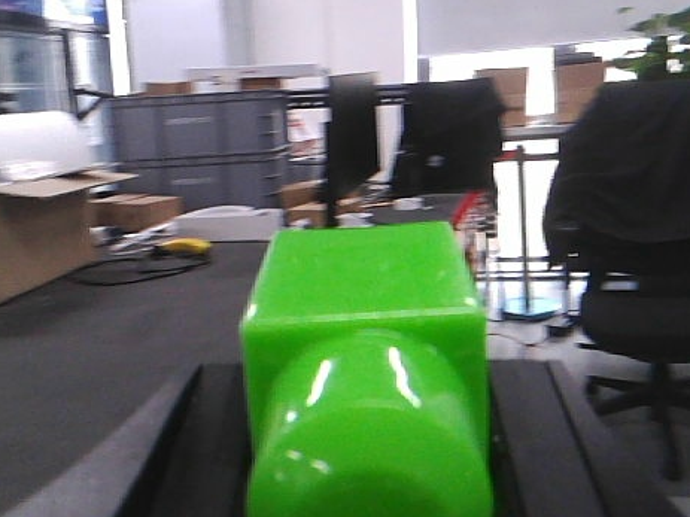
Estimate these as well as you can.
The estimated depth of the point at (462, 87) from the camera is 2.6 meters.
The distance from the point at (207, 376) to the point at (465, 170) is 2.7 meters.
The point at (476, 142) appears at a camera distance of 2.7 meters.
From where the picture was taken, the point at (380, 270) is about 0.1 meters away.
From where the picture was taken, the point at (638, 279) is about 2.5 meters away.
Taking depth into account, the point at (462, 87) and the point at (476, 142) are 0.2 meters apart.
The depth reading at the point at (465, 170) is 2.7 meters.
